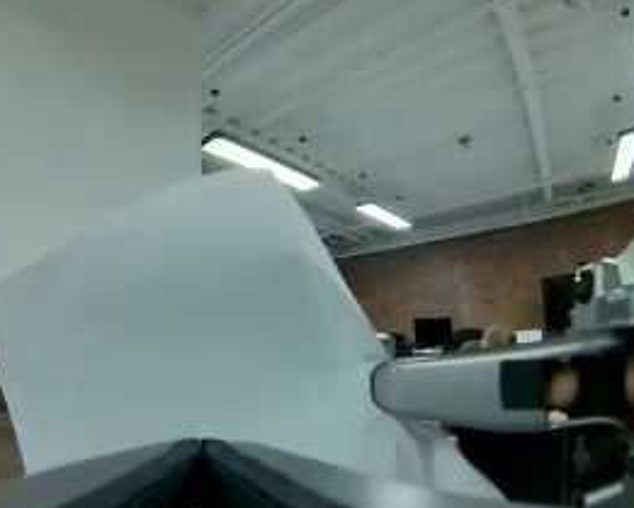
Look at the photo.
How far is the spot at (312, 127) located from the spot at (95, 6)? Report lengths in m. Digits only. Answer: 1.99
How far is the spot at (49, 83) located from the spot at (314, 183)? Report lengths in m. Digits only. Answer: 2.22
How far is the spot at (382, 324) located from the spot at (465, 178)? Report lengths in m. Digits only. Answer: 2.48
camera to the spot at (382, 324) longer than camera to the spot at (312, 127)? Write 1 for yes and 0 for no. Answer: 1
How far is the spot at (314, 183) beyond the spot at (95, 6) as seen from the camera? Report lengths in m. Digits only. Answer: 1.86
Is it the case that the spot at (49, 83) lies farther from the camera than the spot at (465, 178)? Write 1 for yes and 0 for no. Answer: 0
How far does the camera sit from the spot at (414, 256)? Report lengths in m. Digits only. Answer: 5.56
